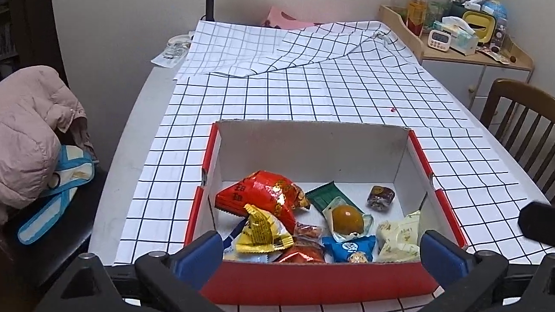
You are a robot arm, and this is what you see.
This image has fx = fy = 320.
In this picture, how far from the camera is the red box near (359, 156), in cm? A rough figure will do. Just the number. 48
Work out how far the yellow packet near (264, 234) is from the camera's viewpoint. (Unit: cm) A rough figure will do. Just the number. 33
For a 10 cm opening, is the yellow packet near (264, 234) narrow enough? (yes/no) yes
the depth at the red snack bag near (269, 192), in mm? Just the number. 386
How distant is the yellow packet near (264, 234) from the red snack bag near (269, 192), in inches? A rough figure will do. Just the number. 3
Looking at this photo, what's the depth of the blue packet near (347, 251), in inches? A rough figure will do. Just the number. 15
